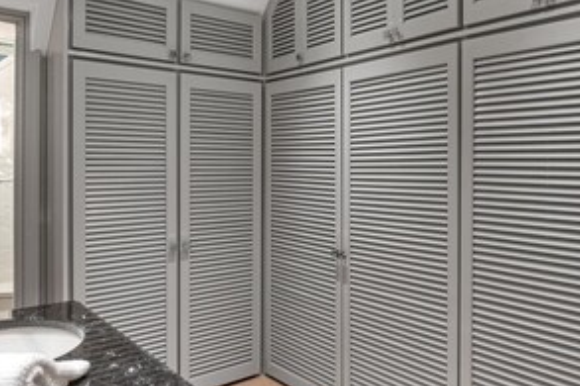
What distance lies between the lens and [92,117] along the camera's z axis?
2641mm

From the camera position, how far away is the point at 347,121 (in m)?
2.51

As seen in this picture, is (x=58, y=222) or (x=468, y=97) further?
(x=58, y=222)

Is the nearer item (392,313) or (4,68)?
(392,313)

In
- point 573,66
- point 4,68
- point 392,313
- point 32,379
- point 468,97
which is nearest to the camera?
point 32,379

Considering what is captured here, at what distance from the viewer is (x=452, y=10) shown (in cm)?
194

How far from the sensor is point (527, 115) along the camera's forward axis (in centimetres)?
170

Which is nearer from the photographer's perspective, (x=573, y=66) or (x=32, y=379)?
(x=32, y=379)

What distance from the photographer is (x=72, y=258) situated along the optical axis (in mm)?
2622

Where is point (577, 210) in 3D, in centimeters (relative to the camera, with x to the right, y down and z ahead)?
(96, 6, 156)

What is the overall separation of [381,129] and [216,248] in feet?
4.04

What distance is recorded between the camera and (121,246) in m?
2.75

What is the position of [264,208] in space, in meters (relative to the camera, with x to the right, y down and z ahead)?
(-0.12, 0.09, 3.18)

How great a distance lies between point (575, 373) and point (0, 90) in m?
2.82

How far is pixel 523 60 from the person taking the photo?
171cm

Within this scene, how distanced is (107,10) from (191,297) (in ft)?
4.96

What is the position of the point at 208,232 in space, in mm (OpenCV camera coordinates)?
(-410, 210, 3004)

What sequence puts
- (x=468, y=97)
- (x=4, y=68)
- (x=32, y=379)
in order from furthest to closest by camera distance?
1. (x=4, y=68)
2. (x=468, y=97)
3. (x=32, y=379)

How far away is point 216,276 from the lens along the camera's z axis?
3043 mm

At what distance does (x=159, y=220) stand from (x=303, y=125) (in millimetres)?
892

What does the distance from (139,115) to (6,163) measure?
666 mm

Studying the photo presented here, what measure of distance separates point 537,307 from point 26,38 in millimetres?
2582

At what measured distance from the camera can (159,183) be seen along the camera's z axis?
9.30 ft
